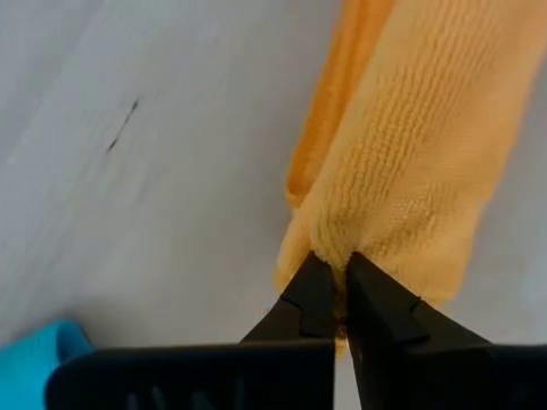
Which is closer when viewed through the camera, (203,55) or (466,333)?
(466,333)

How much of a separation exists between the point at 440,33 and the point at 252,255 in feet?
0.32

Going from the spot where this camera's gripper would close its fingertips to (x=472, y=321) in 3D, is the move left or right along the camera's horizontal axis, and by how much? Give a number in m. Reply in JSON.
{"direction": "right", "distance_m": 0.063}

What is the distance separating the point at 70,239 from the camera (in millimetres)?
146

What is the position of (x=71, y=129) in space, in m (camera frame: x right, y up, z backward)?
(-0.072, 0.027, -0.137)

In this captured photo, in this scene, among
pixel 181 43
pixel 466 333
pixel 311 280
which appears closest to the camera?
pixel 466 333

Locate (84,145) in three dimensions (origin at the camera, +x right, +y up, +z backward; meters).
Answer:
(-0.068, 0.022, -0.138)

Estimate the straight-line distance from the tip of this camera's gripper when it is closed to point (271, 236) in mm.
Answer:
39

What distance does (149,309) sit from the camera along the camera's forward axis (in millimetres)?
150

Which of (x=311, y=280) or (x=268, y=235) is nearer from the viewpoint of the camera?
(x=311, y=280)

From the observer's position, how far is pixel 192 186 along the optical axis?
0.456ft

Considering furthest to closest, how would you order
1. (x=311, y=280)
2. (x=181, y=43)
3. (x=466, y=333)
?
(x=181, y=43), (x=311, y=280), (x=466, y=333)

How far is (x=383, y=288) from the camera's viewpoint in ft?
0.25

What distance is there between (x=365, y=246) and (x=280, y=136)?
54 millimetres

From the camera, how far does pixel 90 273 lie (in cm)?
14.8

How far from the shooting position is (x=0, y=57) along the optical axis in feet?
0.44

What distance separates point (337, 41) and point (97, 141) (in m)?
0.09

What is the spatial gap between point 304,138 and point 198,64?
0.04 metres

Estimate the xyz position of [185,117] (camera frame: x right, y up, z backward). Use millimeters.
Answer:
(-31, 31, -134)

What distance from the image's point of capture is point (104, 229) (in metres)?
0.14

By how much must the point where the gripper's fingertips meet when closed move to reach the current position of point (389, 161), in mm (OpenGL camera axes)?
(11, 31, 16)

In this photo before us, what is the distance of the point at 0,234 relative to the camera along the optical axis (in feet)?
0.48

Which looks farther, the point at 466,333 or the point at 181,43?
the point at 181,43

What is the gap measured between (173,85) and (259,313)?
9.2 cm

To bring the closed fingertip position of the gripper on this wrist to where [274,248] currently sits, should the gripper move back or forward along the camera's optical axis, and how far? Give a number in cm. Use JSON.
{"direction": "forward", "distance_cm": 3.4}

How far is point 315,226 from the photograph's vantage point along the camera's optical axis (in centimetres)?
9.9

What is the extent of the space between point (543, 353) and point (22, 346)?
0.16 metres
